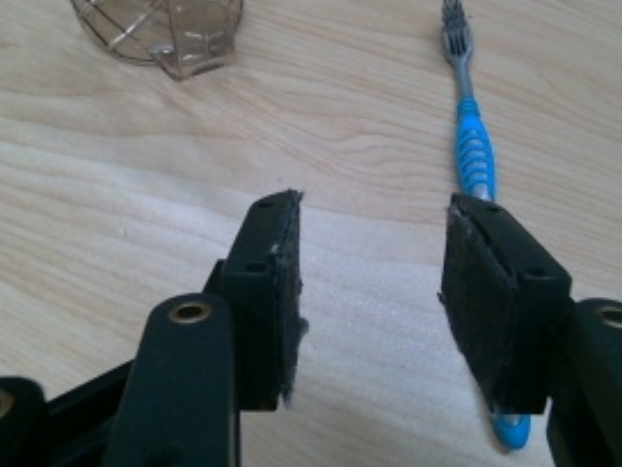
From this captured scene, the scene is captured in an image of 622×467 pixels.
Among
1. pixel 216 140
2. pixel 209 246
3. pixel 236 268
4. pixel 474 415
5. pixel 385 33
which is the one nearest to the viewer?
pixel 236 268

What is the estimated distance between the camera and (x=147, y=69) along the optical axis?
0.682 feet

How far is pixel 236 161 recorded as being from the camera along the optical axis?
18.6cm

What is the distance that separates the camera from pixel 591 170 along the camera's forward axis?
0.191m

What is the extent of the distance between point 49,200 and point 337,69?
0.124m

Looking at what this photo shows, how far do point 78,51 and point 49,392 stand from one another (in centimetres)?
14.1

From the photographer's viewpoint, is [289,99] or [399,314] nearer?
[399,314]

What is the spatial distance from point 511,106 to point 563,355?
160 mm

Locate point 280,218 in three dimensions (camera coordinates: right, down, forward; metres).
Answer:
(-0.006, -0.003, 0.094)

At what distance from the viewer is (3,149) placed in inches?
7.30

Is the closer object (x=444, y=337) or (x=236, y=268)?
(x=236, y=268)

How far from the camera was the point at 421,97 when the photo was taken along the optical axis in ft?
0.677

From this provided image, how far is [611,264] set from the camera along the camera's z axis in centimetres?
17.1

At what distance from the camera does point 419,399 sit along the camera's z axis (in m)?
0.147

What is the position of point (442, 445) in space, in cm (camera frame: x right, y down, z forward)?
(3.7, 6.0, 14.1)

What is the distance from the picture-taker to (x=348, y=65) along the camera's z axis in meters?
0.214

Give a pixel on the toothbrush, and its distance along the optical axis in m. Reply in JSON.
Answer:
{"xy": [472, 147], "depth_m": 0.179}

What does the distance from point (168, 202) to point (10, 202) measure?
53 mm
